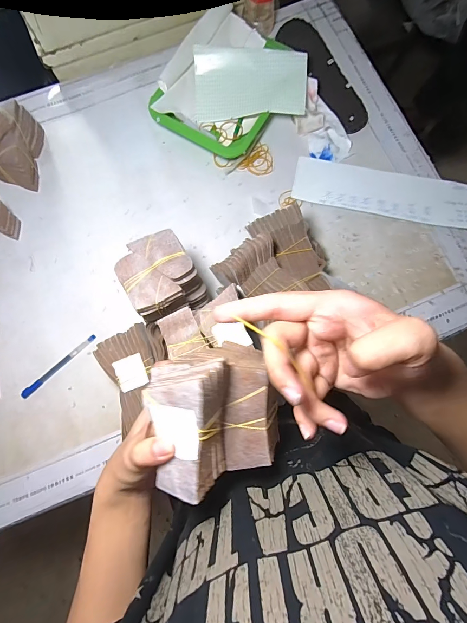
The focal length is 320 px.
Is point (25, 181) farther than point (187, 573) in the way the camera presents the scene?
Yes

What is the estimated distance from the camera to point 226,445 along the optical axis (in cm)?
28.2

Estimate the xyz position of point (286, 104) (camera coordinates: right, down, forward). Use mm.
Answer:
(98, -382, 600)

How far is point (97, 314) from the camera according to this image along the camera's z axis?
0.56m

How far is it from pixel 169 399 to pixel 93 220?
0.46 meters

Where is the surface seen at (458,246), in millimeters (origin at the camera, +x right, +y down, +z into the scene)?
(403, -116, 581)

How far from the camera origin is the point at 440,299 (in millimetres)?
563

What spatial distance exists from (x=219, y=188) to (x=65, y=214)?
28.5cm

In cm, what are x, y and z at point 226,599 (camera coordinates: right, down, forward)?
(-0.5, 18.4, 20.7)

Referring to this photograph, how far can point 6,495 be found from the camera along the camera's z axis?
0.50 metres

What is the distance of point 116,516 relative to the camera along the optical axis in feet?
1.04

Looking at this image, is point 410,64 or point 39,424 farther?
point 410,64

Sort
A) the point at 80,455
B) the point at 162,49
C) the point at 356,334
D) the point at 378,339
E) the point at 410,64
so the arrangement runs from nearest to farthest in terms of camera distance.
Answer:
the point at 378,339, the point at 356,334, the point at 80,455, the point at 162,49, the point at 410,64

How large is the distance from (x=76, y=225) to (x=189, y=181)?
0.22 m

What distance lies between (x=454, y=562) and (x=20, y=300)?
24.95 inches

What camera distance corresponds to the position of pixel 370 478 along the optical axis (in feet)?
0.87

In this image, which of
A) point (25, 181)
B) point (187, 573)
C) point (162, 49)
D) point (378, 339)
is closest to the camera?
point (378, 339)

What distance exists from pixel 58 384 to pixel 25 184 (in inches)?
13.85

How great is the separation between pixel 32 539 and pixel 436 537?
177.0 cm

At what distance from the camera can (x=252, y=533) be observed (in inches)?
9.65

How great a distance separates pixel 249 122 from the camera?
619mm

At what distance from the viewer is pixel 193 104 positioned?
613 mm

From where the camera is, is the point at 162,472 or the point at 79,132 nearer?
the point at 162,472
